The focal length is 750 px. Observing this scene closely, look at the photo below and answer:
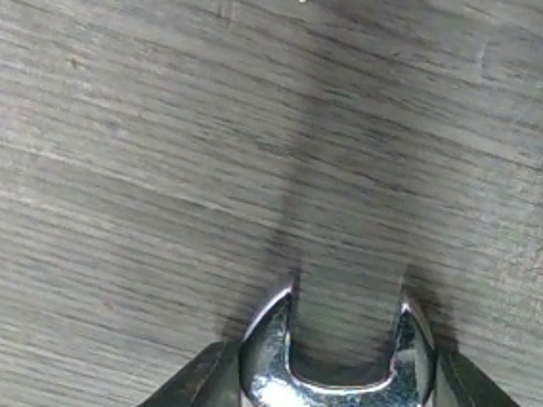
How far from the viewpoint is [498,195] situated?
0.13 metres

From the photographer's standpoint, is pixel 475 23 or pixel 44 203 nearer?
pixel 475 23

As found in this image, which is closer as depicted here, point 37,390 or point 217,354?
point 217,354

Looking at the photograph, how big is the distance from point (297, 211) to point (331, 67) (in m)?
0.03

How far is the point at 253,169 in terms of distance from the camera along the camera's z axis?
0.435ft

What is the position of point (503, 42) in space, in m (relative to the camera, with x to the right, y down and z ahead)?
(0.037, -0.025, 0.119)

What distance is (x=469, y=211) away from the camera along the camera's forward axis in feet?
0.43

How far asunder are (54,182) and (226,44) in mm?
40

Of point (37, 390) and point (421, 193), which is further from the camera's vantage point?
point (37, 390)

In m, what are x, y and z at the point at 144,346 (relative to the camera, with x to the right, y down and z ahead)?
(-0.025, 0.029, 0.151)

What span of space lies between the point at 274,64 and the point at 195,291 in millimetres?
46

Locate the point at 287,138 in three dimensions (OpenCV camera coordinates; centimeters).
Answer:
(0.3, -1.1, 12.9)

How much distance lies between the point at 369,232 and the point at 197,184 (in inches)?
1.25

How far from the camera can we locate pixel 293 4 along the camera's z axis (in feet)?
0.40

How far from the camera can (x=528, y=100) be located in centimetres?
12.2

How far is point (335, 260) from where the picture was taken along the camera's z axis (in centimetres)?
13.8

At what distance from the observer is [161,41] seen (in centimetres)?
12.5

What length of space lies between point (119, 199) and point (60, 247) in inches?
0.63

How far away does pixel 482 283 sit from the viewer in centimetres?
13.7

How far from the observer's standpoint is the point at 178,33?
0.408ft

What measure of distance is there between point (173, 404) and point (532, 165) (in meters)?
0.07
